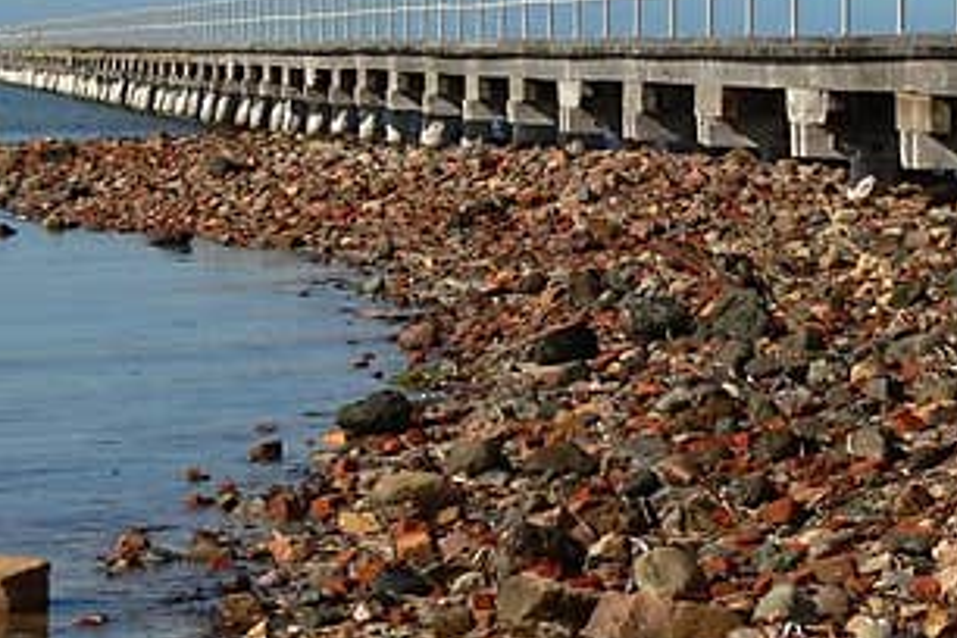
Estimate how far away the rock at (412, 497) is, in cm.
1264.1
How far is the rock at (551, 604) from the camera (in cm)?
1032.8
